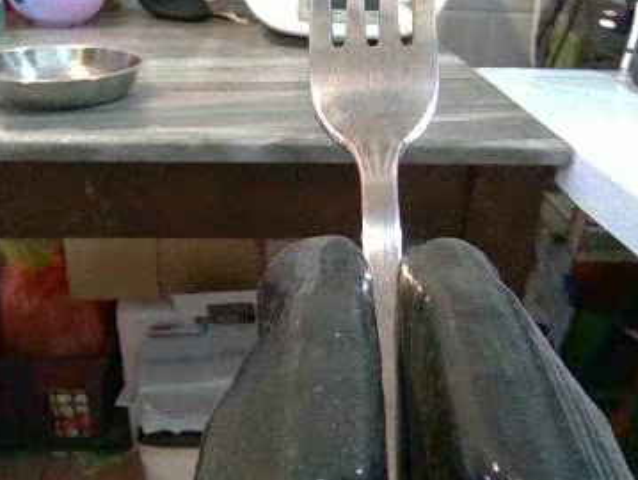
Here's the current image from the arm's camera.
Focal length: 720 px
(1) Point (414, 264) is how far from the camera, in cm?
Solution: 9
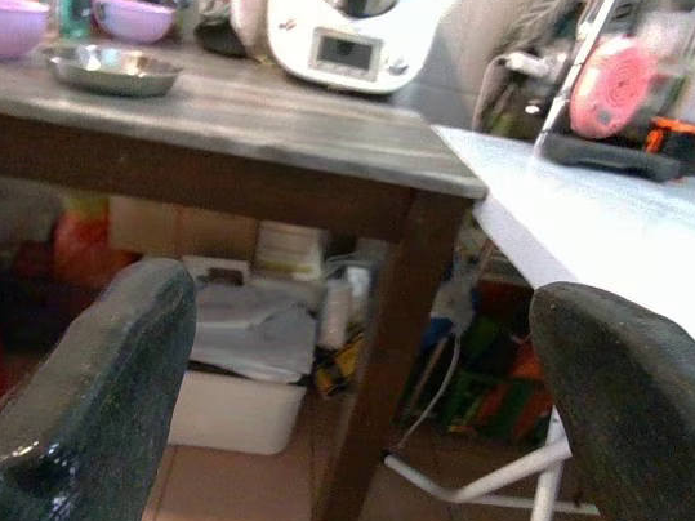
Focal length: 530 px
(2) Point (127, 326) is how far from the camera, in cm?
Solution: 7
